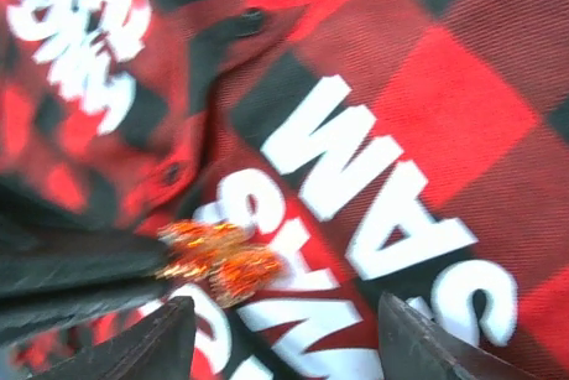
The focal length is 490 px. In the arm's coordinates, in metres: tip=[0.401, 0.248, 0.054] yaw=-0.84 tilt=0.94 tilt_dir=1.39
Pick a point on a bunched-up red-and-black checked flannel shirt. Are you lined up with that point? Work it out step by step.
Bunched-up red-and-black checked flannel shirt: at (437, 121)
Where the gripper would land if lowered straight down: (347, 282)
Gap right in the image ≈ 0.030 m
Gap up in the image ≈ 0.055 m
Image right, in the arm's axes = (cos(yaw), sin(yaw)) = (cos(-0.84), sin(-0.84)) = (0.667, -0.745)
Image up, in the arm's axes = (-sin(yaw), cos(yaw)) = (0.745, 0.667)
Move = gap right × image right + gap up × image up = 0.030 × (0.667, -0.745) + 0.055 × (0.745, 0.667) = (0.061, 0.014) m
New position = tip + move = (0.401, 0.248) + (0.061, 0.014) = (0.462, 0.262) m
Distance to move = √(0.061² + 0.014²) = 0.063 m
Lined up (within 0.02 m)? 0.063 ≥ 0.02, so no
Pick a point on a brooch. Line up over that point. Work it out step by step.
Brooch: at (214, 254)
Where the gripper would land if lowered straight down: (347, 282)
Gap right in the image ≈ -0.032 m
Gap up in the image ≈ 0.011 m
Image right, in the arm's axes = (cos(yaw), sin(yaw)) = (cos(-0.84), sin(-0.84)) = (0.667, -0.745)
Image up, in the arm's axes = (-sin(yaw), cos(yaw)) = (0.745, 0.667)
Move = gap right × image right + gap up × image up = -0.032 × (0.667, -0.745) + 0.011 × (0.745, 0.667) = (-0.013, 0.031) m
New position = tip + move = (0.401, 0.248) + (-0.013, 0.031) = (0.388, 0.279) m
Distance to move = √((-0.013)² + 0.031²) = 0.034 m
Lined up before moving (within 0.02 m)? 0.034 ≥ 0.02, so no
